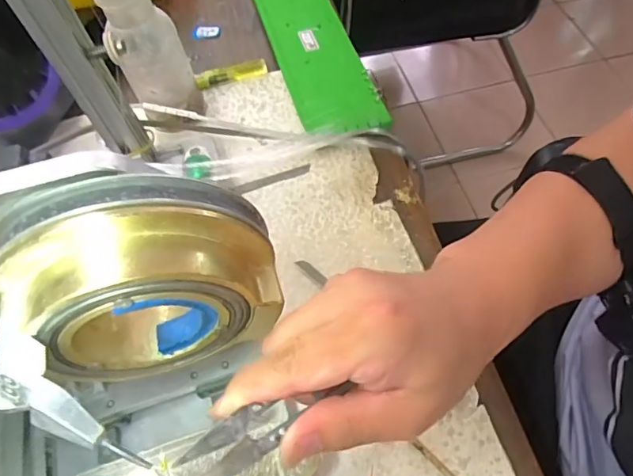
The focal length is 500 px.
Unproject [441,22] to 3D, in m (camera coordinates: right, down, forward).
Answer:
(0.243, -0.416, 0.933)

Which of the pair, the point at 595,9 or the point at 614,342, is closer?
the point at 614,342

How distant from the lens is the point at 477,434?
0.325 metres

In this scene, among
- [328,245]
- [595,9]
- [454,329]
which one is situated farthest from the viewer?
[595,9]

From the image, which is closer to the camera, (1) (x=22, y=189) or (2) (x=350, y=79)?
(1) (x=22, y=189)

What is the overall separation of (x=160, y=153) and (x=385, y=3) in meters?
0.599

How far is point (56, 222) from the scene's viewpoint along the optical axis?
0.193 m

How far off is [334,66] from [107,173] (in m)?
0.358

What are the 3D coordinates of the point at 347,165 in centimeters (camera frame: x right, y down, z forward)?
(3.0, -6.6, 45.3)

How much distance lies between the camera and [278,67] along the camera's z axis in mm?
529

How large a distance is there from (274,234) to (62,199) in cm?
23.8

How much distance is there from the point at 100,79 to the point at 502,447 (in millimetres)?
363

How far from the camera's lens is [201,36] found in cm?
57.0

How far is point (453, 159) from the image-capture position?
4.123ft

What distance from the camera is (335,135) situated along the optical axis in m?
0.442

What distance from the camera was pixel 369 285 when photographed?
0.222m

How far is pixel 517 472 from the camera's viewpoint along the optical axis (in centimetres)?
31.2

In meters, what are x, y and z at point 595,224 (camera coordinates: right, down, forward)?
(0.171, -0.008, 0.289)

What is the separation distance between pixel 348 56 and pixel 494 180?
2.737 ft

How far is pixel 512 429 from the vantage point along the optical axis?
1.064ft

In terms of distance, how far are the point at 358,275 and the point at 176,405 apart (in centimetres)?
18.7

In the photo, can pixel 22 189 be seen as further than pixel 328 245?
No

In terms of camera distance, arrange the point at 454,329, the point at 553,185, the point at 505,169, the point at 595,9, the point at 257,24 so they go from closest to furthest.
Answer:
1. the point at 454,329
2. the point at 553,185
3. the point at 257,24
4. the point at 505,169
5. the point at 595,9
